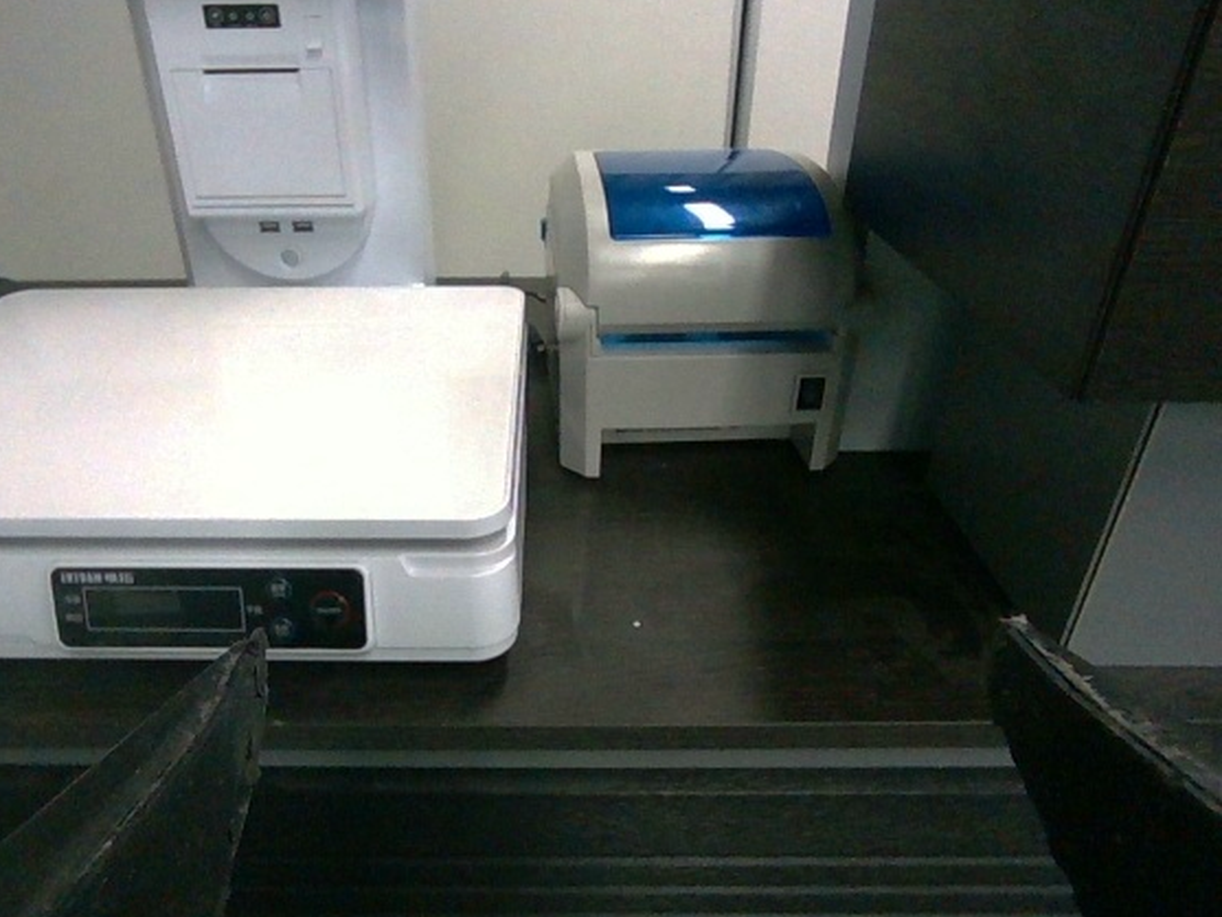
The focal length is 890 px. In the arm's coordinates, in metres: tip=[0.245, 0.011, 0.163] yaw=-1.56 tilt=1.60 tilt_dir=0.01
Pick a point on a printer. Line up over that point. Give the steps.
Printer: pixel (700, 303)
Going straight down, the gripper lands: below the picture
Offset right in the picture ≈ 0.075 m
Offset up in the picture ≈ 0.400 m
Picture right, in the arm's axes = (cos(yaw), sin(yaw)) = (cos(-1.56), sin(-1.56)) = (0.011, -1.000)
Picture up, in the arm's axes = (-sin(yaw), cos(yaw)) = (1.000, 0.011)
Move = offset right × picture right + offset up × picture up = 0.075 × (0.011, -1.000) + 0.400 × (1.000, 0.011) = (0.401, -0.071) m
Target = tip + move = (0.245, 0.011) + (0.401, -0.071) = (0.646, -0.060) m
Length of the move = √(0.401² + (-0.071)²) = 0.407 m
Lined up before moving (within 0.02 m)? 0.407 ≥ 0.02, so no
